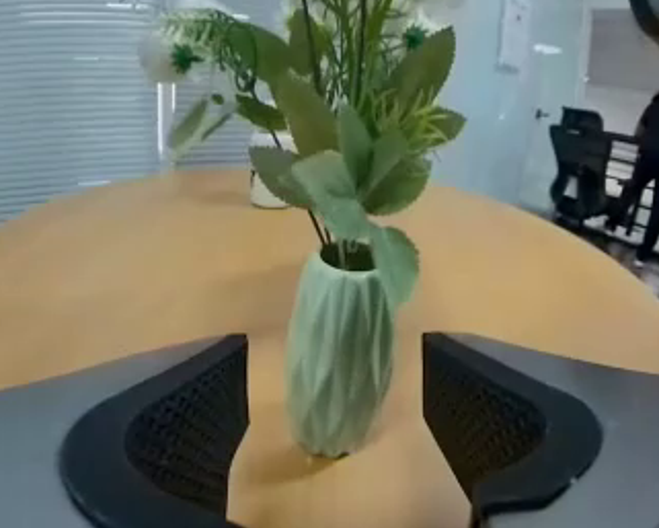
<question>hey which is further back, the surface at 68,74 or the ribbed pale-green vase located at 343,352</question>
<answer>the surface at 68,74</answer>
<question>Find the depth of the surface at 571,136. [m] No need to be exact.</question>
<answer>around 1.77 m</answer>
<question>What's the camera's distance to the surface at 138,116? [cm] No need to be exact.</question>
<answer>around 70 cm</answer>
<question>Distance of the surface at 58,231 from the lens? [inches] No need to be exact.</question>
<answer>around 15 in</answer>
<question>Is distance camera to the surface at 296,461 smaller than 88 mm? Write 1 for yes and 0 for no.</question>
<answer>0</answer>
